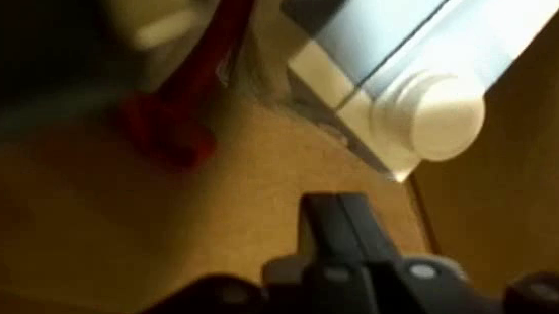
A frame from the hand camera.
the white cap aperture needed: 3cm.
the white cap depth from viewpoint: 21cm.
